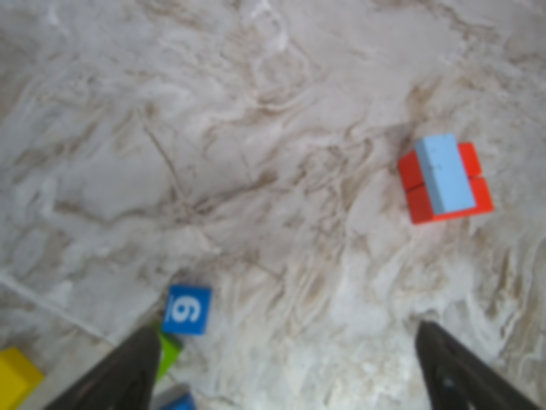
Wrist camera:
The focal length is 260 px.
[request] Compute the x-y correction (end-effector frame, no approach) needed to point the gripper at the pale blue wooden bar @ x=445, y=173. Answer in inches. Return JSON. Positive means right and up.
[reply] {"right_in": 5.1, "up_in": 0.2}
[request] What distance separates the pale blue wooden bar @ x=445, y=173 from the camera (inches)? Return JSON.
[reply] {"answer_in": 8.4}
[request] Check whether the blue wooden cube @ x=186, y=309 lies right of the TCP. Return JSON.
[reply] {"answer": false}
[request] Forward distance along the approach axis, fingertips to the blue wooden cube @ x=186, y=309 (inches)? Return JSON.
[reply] {"answer_in": 3.0}
